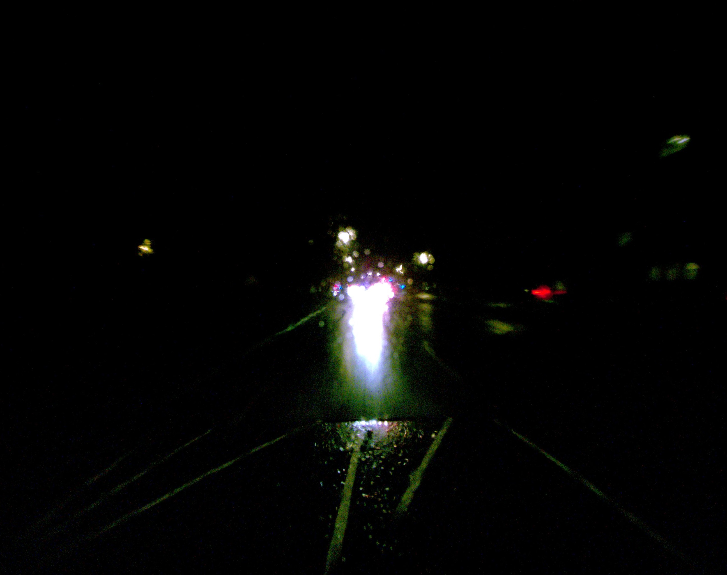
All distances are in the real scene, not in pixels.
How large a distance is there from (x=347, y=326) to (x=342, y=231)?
10221mm

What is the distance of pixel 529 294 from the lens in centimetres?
1819

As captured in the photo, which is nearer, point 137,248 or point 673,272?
point 137,248

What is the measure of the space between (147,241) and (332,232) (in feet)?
38.9

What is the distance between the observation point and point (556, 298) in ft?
52.6

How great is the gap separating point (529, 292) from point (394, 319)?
11.5 meters

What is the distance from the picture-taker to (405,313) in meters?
15.8

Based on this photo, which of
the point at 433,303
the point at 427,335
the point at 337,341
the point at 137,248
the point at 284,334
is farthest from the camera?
the point at 433,303

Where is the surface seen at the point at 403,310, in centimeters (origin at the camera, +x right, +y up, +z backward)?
(272, -142, -1790)

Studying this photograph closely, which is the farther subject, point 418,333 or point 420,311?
point 420,311

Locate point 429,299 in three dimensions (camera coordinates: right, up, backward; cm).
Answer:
(639, -92, -2516)

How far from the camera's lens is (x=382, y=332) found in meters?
9.43

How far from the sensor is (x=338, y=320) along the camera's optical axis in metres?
13.5

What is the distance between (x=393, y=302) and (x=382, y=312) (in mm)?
9862

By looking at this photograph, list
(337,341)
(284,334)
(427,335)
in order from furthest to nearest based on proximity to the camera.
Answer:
(284,334) → (427,335) → (337,341)

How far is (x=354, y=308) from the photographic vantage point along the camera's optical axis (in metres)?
19.8

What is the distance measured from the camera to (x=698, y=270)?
2143 centimetres

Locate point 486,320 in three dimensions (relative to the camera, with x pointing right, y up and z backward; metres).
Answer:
(5.59, -1.36, -11.71)

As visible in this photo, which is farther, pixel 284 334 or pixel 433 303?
pixel 433 303

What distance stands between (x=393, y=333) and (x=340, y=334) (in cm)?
199

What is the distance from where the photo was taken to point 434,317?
13467 millimetres

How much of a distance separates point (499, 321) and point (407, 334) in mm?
4710

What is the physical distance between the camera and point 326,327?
36.7 feet
